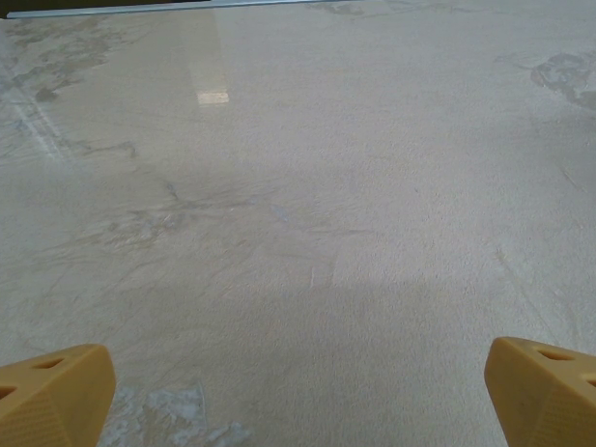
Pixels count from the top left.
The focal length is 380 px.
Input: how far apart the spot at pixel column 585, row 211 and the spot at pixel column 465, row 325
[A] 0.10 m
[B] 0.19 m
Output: A
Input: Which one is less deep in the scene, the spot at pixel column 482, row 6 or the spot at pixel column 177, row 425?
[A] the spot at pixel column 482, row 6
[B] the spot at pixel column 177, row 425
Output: B
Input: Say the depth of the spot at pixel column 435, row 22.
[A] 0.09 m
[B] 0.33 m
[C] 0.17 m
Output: B
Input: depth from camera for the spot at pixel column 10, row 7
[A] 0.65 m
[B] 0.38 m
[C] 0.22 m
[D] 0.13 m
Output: B
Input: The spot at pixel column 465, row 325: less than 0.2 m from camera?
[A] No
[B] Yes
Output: B
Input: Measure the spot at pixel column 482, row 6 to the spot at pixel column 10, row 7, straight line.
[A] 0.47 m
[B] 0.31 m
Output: A
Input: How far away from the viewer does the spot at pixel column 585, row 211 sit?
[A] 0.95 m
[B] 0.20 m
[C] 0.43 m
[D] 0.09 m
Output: B
